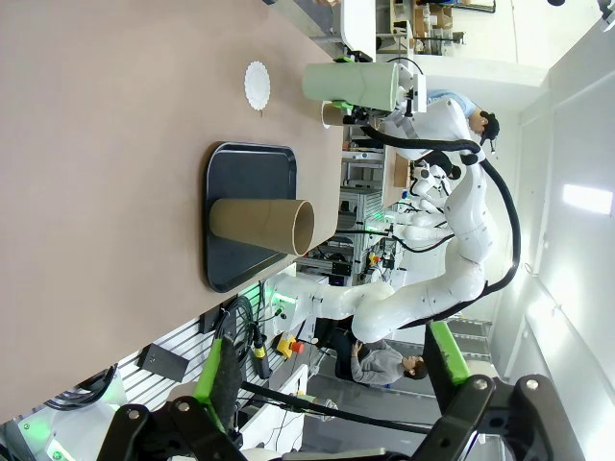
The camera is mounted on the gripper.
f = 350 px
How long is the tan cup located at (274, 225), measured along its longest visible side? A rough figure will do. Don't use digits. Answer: Seventeen centimetres.
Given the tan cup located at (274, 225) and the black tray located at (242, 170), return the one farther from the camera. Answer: The black tray.
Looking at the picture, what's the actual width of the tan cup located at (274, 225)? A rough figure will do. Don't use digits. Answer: Seven centimetres.
